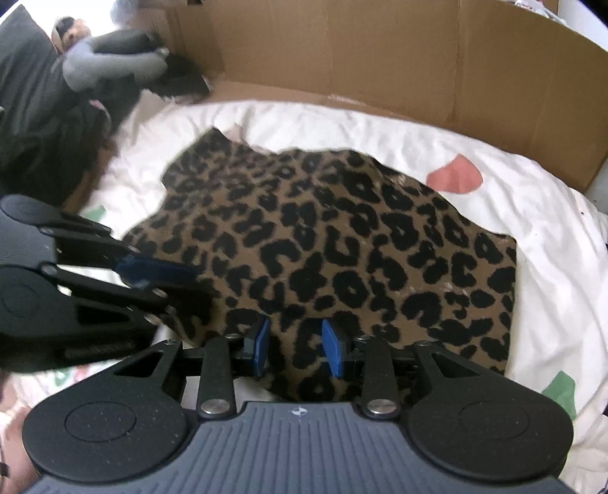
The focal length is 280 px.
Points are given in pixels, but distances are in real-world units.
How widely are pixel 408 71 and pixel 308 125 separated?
0.14 metres

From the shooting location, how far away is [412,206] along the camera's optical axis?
19.5 centimetres

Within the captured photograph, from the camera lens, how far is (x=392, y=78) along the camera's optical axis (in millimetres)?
278

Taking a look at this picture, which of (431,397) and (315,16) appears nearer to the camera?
(431,397)

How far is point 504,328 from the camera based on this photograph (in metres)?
0.15

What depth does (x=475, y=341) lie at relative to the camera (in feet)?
0.48

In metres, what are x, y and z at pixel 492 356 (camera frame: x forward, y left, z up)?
(0.139, -0.116, -0.060)

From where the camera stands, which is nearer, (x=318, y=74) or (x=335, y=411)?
(x=335, y=411)

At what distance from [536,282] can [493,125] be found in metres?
0.20

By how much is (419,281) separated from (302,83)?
0.990 ft

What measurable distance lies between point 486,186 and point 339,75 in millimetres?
218

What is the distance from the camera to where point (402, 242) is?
186mm

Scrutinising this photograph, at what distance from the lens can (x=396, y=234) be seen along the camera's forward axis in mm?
189

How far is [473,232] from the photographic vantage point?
18.4 centimetres

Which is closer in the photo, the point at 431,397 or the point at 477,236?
the point at 431,397

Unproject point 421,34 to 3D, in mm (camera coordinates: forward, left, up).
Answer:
(216, -129, 242)

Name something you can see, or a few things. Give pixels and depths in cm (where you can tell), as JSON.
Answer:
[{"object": "brown cardboard wall", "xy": [380, 57], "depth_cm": 26.1}, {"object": "leopard-print garment", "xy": [342, 246]}]

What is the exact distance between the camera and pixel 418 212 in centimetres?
19.3
